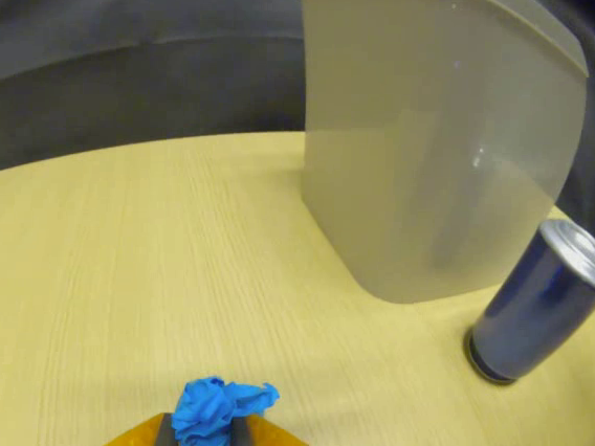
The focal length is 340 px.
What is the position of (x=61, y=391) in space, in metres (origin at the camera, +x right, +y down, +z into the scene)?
(-0.137, 0.113, 0.139)

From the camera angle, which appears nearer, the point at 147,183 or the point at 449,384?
the point at 449,384

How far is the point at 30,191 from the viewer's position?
0.346m

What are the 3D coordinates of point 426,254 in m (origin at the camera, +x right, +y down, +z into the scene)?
(0.092, 0.021, 0.222)

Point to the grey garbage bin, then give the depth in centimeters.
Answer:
(431, 145), 18.4 centimeters

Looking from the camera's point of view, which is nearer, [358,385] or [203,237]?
[358,385]

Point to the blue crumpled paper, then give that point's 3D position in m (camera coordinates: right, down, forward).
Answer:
[213, 422], at (-0.029, 0.090, 0.108)

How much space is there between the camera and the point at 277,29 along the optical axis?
0.532 metres

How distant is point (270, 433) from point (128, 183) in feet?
1.198

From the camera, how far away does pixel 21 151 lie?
0.453 m

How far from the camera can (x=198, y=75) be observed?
1.739ft

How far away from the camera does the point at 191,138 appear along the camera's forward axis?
1.701 feet

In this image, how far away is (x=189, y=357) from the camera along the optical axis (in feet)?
0.599

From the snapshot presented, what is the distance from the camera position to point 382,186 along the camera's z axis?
0.228 m

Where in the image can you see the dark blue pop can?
(537,302)

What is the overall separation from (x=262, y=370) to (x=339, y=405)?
0.055m

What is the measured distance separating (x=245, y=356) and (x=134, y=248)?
0.503 ft

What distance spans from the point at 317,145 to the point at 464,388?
10.09 inches

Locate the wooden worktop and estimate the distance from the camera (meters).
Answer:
(74, 291), 0.212 meters

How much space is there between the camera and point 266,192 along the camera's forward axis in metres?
0.379

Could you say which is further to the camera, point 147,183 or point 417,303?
point 147,183
